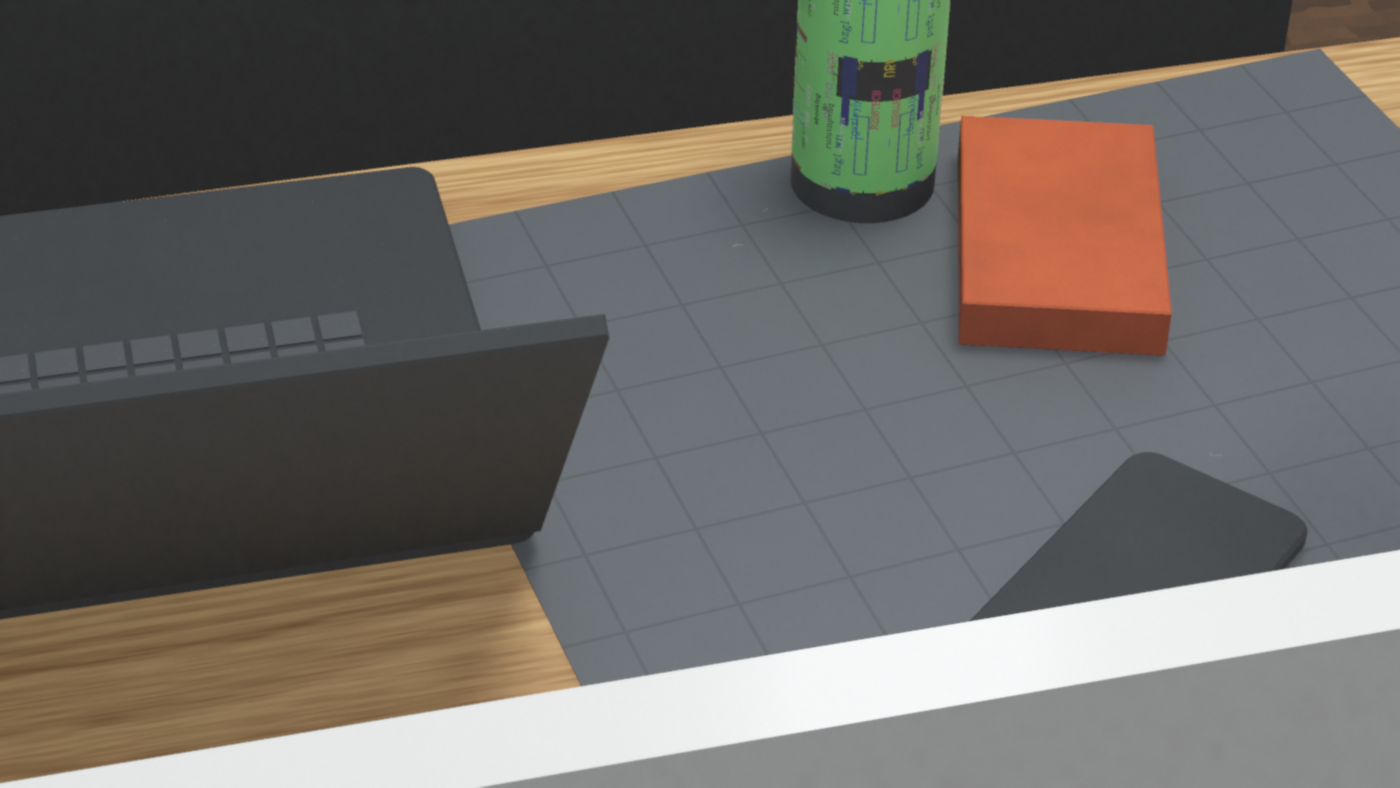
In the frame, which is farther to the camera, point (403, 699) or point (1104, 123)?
point (1104, 123)

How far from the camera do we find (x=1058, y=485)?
1.173 metres

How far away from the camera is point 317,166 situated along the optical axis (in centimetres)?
168.6

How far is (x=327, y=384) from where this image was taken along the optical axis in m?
0.920

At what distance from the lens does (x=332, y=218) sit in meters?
1.283

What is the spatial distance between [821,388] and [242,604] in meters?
0.256

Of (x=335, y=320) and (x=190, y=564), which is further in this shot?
(x=335, y=320)

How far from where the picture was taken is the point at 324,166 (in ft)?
5.536

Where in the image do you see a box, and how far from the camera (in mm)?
[1061,237], 1264 mm

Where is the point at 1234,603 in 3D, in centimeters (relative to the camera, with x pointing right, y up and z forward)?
(10.0, -3.9, 56.0)

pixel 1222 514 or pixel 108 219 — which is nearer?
pixel 1222 514

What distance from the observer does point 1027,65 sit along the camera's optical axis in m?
1.769

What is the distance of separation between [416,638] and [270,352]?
0.168 meters

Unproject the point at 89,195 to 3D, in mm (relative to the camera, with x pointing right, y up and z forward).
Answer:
(-338, 110, 1660)

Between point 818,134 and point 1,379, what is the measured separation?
0.359 m

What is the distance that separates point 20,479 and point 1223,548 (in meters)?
0.453

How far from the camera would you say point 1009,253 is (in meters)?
1.254

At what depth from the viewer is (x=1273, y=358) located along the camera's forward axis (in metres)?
1.239
